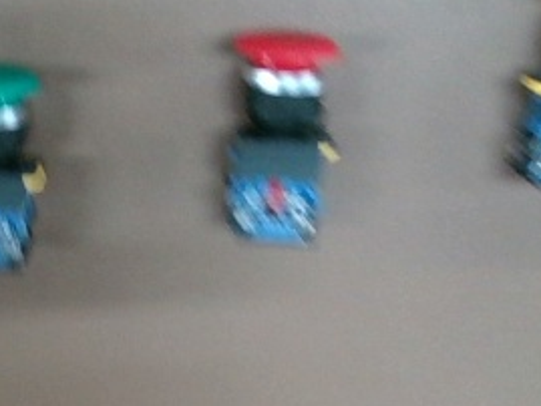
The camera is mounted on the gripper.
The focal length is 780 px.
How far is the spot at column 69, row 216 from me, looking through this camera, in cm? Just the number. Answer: 32.5
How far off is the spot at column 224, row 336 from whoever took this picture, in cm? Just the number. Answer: 34.8
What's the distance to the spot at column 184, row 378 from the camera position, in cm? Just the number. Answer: 35.3
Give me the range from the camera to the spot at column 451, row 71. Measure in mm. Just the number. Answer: 322
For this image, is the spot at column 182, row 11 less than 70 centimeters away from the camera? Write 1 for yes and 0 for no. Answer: 1
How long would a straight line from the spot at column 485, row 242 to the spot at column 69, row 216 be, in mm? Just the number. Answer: 176
